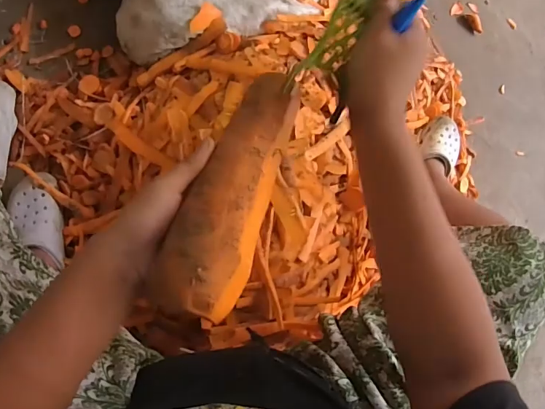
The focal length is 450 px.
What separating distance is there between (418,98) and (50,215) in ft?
2.280

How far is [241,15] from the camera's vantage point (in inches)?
27.39

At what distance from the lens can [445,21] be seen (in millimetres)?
1009

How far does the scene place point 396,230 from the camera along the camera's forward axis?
320 mm

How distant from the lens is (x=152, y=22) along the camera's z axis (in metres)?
0.656

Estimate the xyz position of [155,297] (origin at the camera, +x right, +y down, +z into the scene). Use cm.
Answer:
(-7.7, 6.5, 29.2)

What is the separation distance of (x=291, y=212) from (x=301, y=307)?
0.123 m

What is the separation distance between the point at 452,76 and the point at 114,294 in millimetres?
877

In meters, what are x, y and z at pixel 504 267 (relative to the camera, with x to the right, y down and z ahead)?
(0.240, 0.073, 0.422)

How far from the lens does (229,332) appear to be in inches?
21.82

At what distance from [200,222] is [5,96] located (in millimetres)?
551

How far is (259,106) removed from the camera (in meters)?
0.336

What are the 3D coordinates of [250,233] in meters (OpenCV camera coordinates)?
(-0.014, 0.019, 0.301)

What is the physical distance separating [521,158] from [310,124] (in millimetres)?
700

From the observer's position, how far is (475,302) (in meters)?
0.302

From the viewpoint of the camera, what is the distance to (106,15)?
0.790 meters

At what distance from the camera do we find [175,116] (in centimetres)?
63.5
